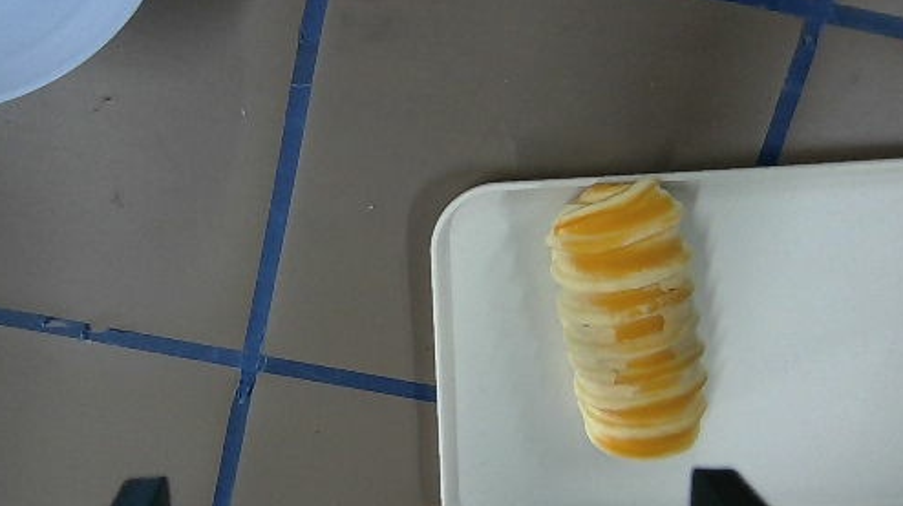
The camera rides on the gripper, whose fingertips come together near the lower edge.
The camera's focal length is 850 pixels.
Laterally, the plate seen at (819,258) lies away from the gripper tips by 22.2 centimeters right.
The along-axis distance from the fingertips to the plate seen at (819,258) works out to 27.8 centimeters.
